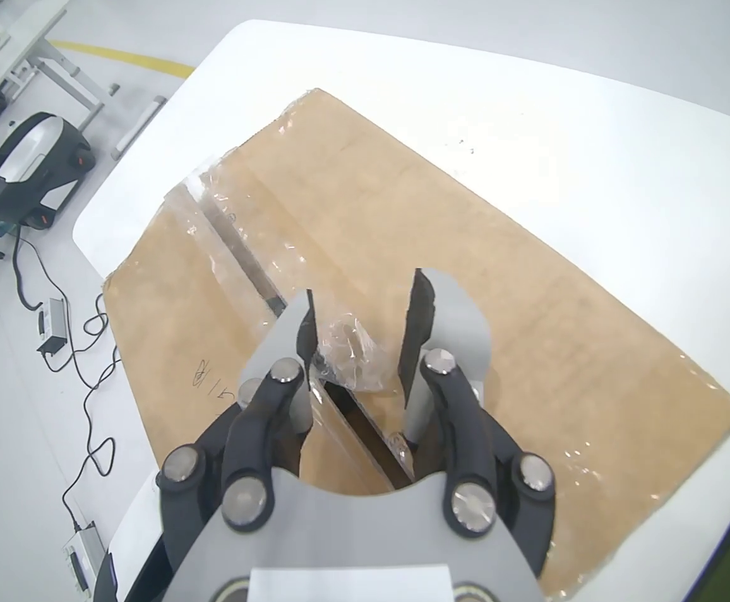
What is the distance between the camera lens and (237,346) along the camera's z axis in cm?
17.6

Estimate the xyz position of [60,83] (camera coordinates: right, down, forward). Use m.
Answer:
(-1.996, -1.433, 1.778)

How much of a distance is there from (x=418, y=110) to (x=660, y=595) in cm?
54.8

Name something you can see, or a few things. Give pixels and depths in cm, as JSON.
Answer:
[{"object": "dark slit", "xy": [358, 420], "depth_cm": 14.0}]

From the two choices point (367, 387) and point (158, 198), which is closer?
point (367, 387)

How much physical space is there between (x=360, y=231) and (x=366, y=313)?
2.00 inches

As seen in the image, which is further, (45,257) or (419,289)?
(45,257)

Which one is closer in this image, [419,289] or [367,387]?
[419,289]

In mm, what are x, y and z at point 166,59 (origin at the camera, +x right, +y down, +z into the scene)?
(-1365, -1661, 1942)

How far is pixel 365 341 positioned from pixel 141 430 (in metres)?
1.344

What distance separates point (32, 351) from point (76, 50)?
10.316 ft

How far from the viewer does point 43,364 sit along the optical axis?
1377 millimetres

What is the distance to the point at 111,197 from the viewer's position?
1.856 ft

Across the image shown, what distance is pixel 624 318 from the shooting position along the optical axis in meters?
0.125

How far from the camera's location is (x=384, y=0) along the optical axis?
1.459m

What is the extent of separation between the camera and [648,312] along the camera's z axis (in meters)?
0.260

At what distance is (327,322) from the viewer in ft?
0.526

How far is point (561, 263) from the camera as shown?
14.0 cm
